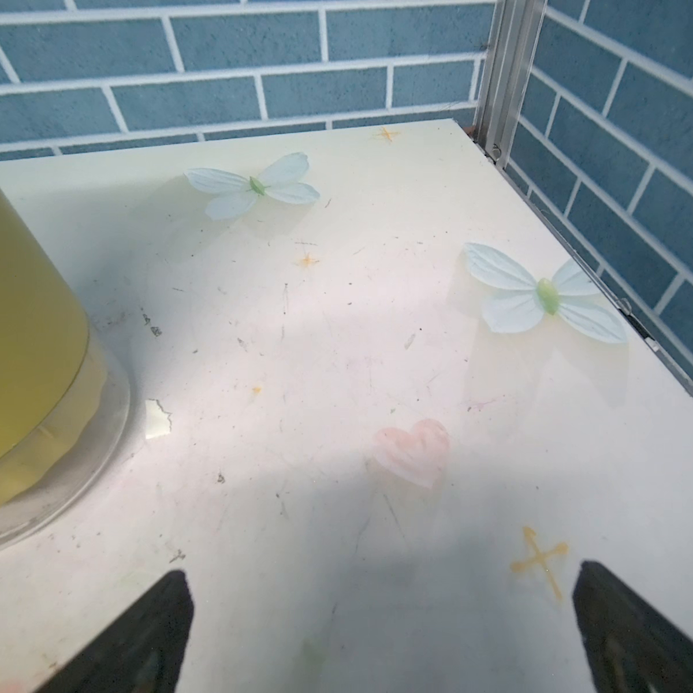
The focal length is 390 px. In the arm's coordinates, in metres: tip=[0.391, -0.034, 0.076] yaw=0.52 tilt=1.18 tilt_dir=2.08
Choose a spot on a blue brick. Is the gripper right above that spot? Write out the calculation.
Blue brick: pixel (238, 39)
Where the gripper would land: (371, 627)
Offset right in the picture ~ -0.114 m
Offset up in the picture ~ 0.378 m
Picture right, in the arm's axes = (cos(yaw), sin(yaw)) = (cos(0.52), sin(0.52)) = (0.868, 0.497)
Picture up, in the arm's axes = (-sin(yaw), cos(yaw)) = (-0.497, 0.868)
Move = offset right * picture right + offset up * picture up = -0.114 * (0.868, 0.497) + 0.378 * (-0.497, 0.868) = (-0.287, 0.271) m
Goal = tip + move = (0.391, -0.034) + (-0.287, 0.271) = (0.104, 0.237) m
Distance to move = sqrt((-0.287)**2 + 0.271**2) = 0.395 m
Lined up (within 0.02 m)? 0.395 >= 0.02, so no
